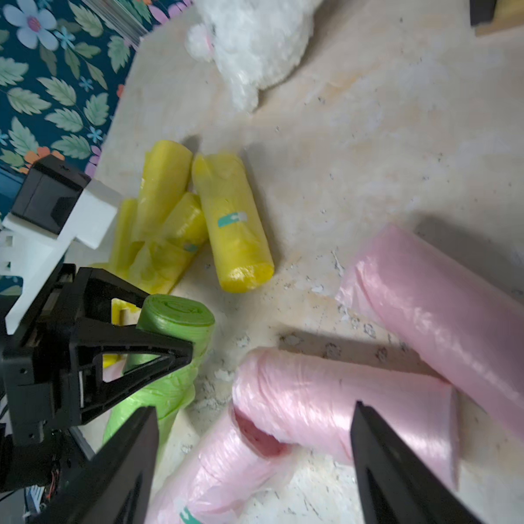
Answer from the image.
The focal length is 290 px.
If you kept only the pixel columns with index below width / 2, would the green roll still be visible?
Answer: yes
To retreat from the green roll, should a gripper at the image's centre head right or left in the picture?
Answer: right
